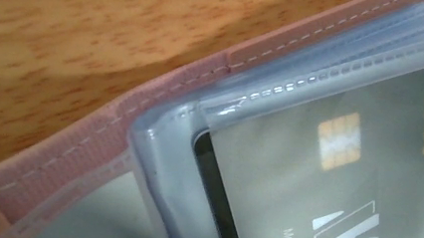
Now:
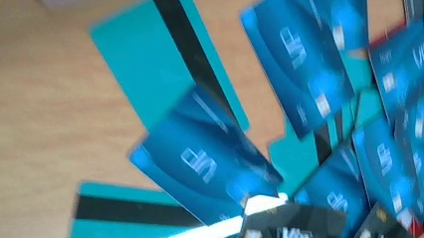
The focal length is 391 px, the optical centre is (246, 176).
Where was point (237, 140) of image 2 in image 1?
out of view
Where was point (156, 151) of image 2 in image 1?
out of view
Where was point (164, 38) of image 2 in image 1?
out of view
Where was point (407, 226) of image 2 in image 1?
out of view
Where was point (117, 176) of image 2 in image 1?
out of view
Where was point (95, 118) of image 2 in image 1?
out of view
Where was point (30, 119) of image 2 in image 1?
out of view
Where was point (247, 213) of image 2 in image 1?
out of view
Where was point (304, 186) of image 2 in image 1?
out of view
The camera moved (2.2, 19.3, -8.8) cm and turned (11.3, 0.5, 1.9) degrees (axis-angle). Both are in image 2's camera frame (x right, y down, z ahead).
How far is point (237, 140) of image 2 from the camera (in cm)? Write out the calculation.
Match in image 1: out of view, so can't triangulate
Depth ≈ 22.4 cm
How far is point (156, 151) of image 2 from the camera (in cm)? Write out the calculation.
Match in image 1: out of view, so can't triangulate
Depth ≈ 20.1 cm
